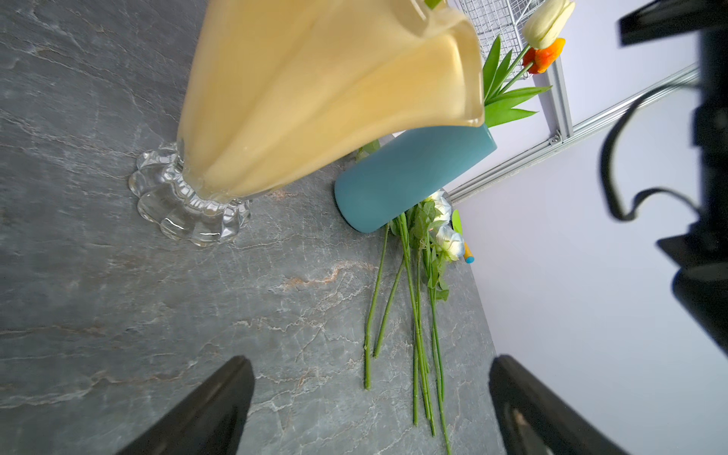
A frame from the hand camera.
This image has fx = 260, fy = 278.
For the TCP to aim directly at the orange tulip, the required in-plane correction is 20.0 cm right and 11.5 cm up.
Measured left/right from the fingertips, the teal vase sits 6.8 cm right.
According to the wrist camera, the teal vase sits relative to the claw's center line at 1.2 cm up.
Ignoring sideways offset, the orange tulip is ahead of the fingertips along the gripper's pointing direction by 27.8 cm.
In the pointing direction, the distance still to close between the jaws and the teal vase is 24.9 cm.
